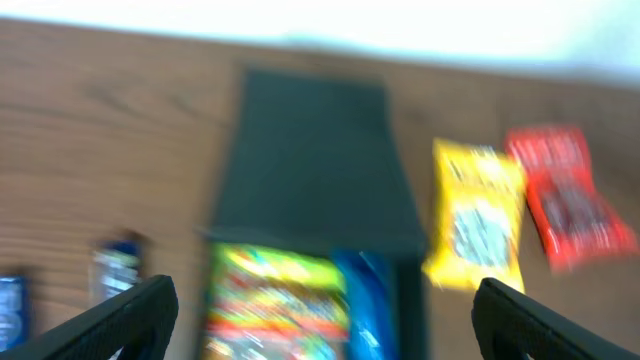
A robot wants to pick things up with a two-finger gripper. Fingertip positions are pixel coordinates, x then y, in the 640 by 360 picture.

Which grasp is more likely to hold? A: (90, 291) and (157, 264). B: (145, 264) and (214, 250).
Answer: A

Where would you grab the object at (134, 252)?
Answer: [[96, 274], [150, 260]]

